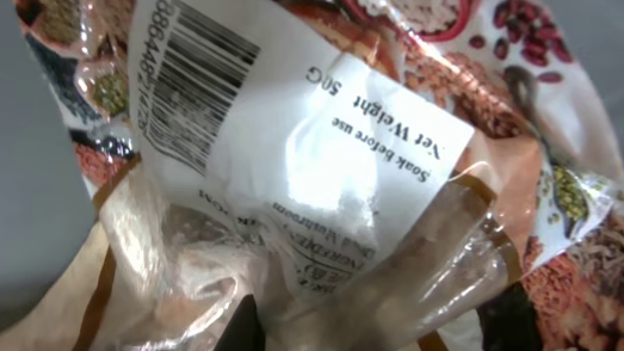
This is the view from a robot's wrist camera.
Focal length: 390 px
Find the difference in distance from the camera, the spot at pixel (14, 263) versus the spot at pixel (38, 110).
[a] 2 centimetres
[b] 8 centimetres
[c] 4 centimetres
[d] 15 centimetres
a

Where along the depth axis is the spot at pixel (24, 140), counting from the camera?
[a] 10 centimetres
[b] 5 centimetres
a

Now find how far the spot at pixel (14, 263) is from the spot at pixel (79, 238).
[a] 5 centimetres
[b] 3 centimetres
b

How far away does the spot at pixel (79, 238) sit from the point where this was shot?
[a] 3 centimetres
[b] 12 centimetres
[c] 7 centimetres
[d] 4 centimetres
b

